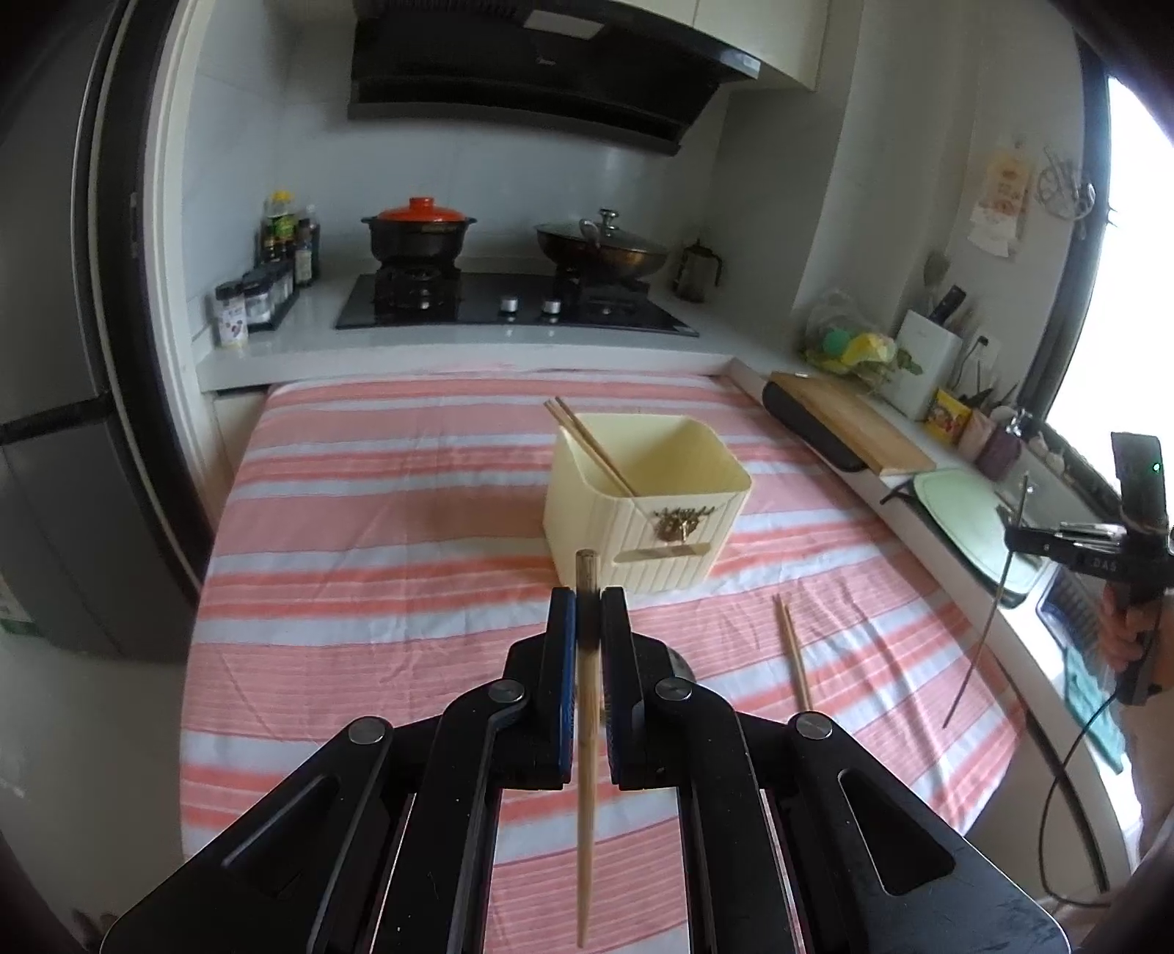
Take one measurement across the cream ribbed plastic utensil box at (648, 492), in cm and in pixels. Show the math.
True size ≈ 17.6 cm
Endpoints: (639, 592), (655, 415)
Size in the image = √((655 - 639)² + (592 - 415)²) = 178 px
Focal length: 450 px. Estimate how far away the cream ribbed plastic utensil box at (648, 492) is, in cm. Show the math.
Depth = focal length · true size / size in the image = 450 · 17.6 / 178 = 44.5 cm
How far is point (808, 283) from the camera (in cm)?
93.3
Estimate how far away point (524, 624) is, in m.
0.373
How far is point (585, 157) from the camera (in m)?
1.014
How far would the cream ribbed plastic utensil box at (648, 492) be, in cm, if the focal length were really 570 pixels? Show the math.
Depth = focal length · true size / size in the image = 570 · 17.6 / 178 = 56.4 cm
